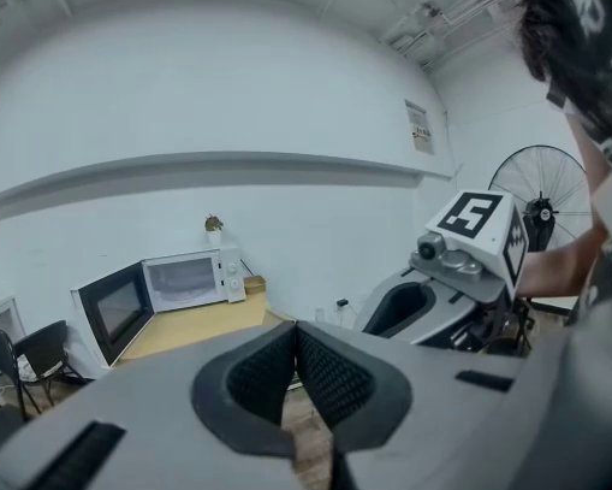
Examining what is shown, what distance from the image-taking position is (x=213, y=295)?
760 millimetres

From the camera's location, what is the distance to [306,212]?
125.3cm

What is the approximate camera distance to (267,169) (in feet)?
3.635

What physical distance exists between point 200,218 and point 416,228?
200.3 centimetres

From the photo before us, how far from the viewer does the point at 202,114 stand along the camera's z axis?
0.766m

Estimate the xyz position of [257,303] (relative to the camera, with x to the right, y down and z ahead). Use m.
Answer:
(-0.214, 0.270, 0.790)

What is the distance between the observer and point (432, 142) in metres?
1.679

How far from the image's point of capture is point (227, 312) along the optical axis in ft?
2.339

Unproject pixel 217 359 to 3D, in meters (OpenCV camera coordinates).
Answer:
(-0.035, 0.047, 0.062)

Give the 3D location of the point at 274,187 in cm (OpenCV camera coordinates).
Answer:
(-20.4, -38.0, 114.2)

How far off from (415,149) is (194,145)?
1.895m

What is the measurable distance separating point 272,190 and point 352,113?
34.79 inches

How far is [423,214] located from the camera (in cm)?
182.5

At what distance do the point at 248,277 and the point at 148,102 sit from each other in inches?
47.01

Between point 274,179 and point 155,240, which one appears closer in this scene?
point 155,240

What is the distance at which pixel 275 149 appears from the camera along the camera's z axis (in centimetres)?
96.3

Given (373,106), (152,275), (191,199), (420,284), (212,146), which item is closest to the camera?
(420,284)

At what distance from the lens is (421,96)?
159.6 centimetres

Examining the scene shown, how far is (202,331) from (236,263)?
1.012ft

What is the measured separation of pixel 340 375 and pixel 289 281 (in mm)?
1204

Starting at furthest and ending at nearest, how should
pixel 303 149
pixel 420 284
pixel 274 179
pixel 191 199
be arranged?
pixel 274 179
pixel 303 149
pixel 191 199
pixel 420 284

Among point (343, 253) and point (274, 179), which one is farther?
point (343, 253)

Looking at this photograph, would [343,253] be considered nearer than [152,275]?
No
